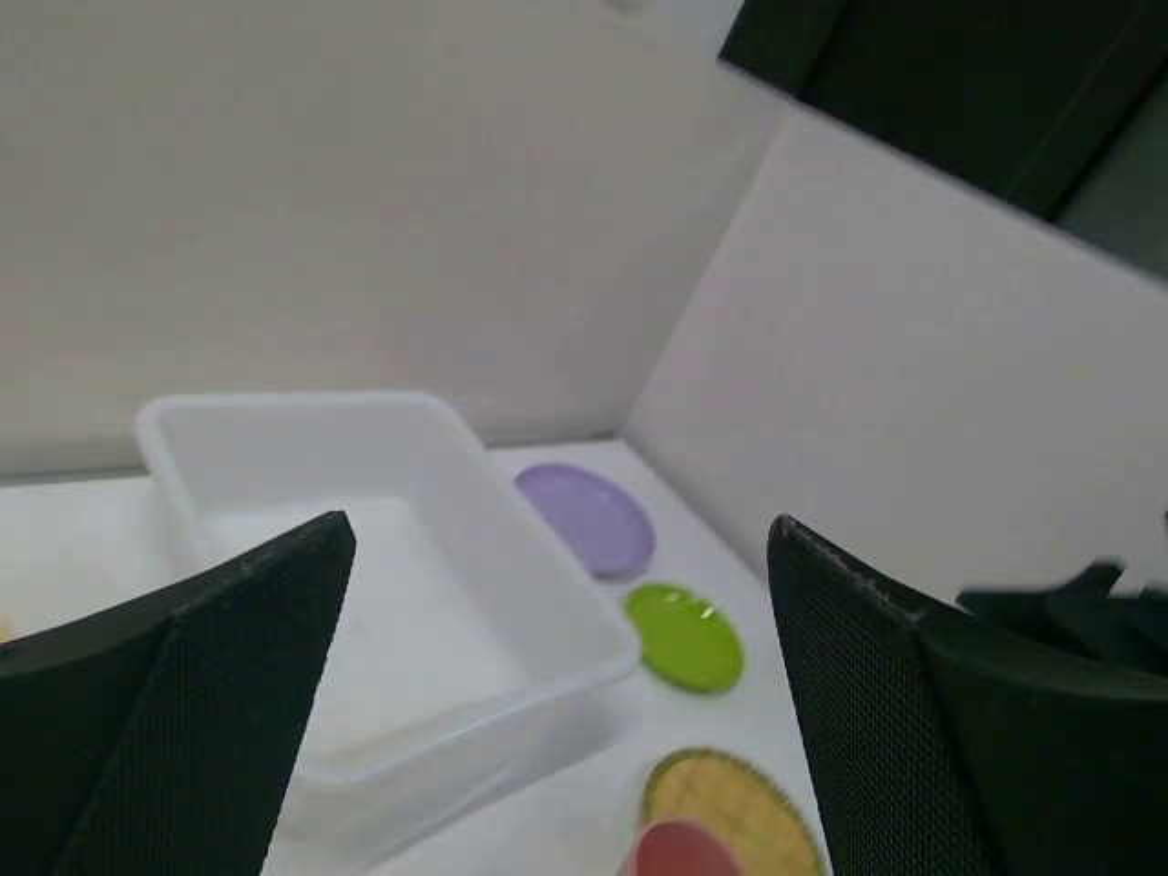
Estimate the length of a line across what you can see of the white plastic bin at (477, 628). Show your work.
Real size: about 39.7 cm
Opposite edges: (334, 395), (481, 796)
Apparent size = sqrt((481 - 334)^2 + (796 - 395)^2) = 427 px
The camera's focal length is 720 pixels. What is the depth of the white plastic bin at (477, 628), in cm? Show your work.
Distance = focal length * real size / apparent size = 720 * 39.7 / 427 = 66.9 cm
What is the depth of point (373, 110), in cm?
62.9
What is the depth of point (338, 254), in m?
0.700
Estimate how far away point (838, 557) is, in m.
0.117
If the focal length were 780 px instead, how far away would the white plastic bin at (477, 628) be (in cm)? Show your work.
Distance = focal length * real size / apparent size = 780 * 39.7 / 427 = 72.5 cm
